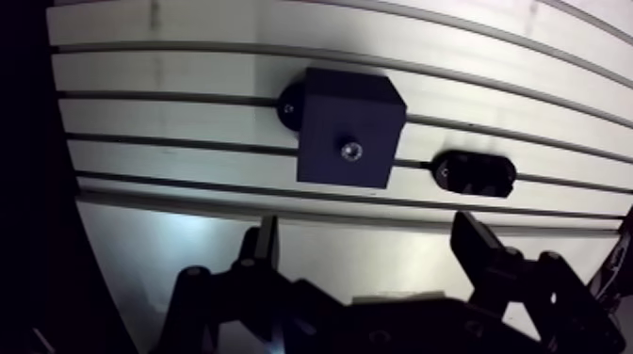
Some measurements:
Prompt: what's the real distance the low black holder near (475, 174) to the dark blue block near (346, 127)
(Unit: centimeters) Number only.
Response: 17

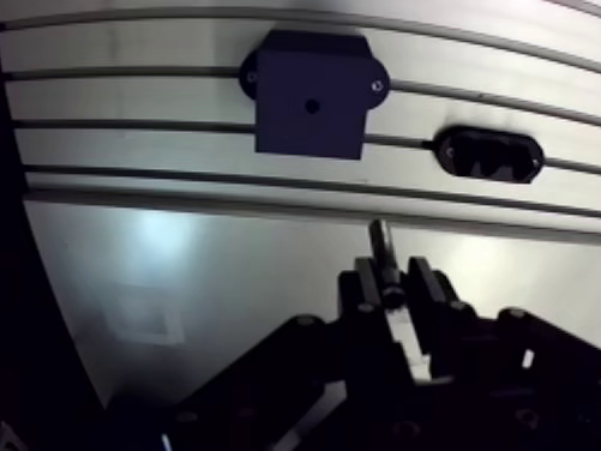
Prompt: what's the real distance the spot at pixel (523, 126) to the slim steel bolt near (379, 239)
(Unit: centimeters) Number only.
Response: 25

